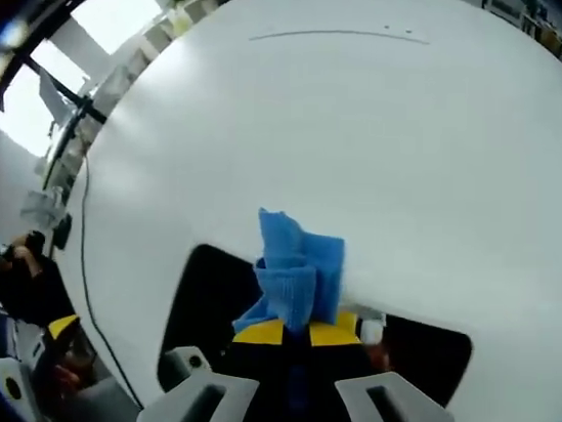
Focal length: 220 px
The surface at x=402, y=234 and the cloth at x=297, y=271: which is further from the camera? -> Looks like the surface at x=402, y=234.
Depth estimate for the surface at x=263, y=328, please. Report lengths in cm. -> The surface at x=263, y=328 sits about 9.1cm away.
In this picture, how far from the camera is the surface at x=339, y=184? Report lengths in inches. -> Roughly 6.2in.
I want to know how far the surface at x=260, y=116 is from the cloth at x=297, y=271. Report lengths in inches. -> Roughly 6.8in in a straight line.
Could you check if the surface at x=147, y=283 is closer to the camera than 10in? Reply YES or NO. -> YES
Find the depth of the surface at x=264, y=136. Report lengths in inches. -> Roughly 7.7in from the viewpoint.
